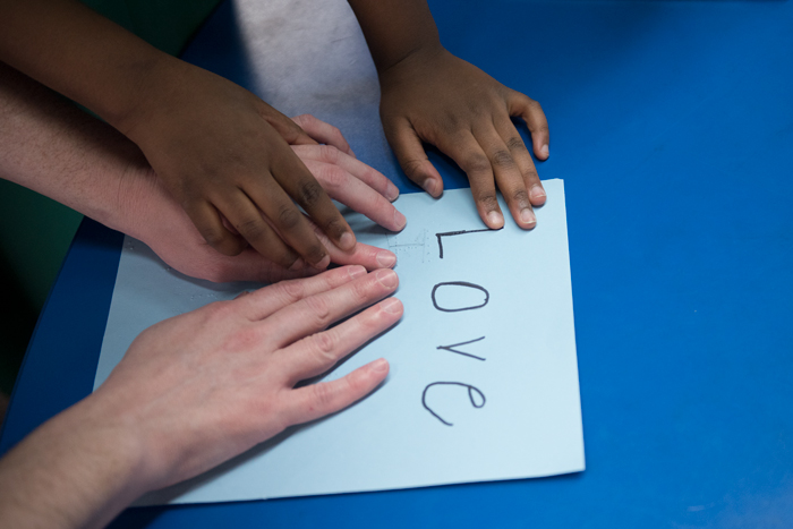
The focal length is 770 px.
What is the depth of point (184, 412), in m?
0.459
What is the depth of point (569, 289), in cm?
49.3
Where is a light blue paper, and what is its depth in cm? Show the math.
Location: (394, 411)
Endpoints: (95, 384), (574, 340)
Span in pixels = sqrt((574 - 95)^2 + (384 - 340)^2) = 481 px
Physical span: about 29.5 cm
Distance = focal length * physical span / span in pixels = 770 * 29.5 / 481 = 47.2 cm
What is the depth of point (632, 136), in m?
0.552
